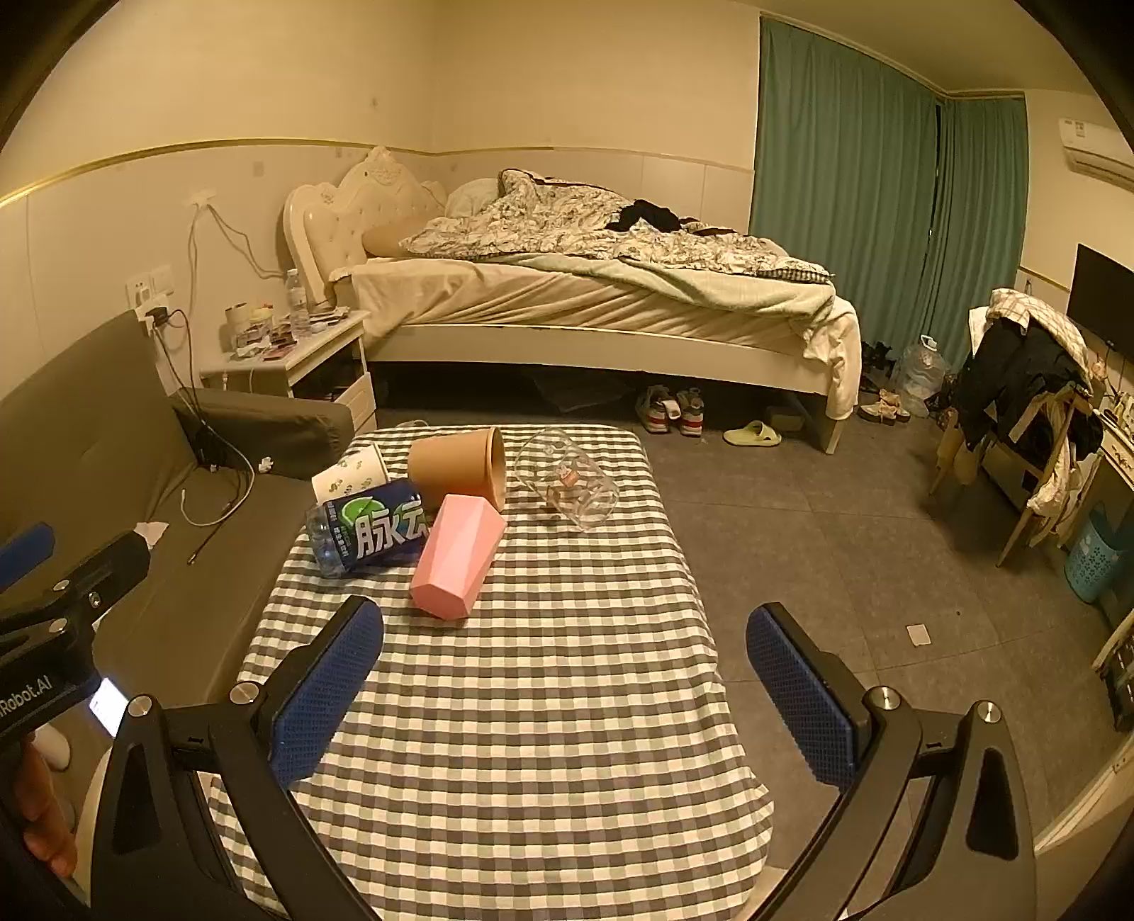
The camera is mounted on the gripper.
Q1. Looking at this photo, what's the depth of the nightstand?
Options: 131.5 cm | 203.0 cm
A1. 131.5 cm

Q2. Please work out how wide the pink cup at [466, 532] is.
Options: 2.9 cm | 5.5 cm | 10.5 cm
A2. 5.5 cm

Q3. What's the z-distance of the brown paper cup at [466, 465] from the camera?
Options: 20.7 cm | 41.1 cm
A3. 41.1 cm

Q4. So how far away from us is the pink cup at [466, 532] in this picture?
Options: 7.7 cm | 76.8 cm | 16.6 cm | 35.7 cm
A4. 35.7 cm

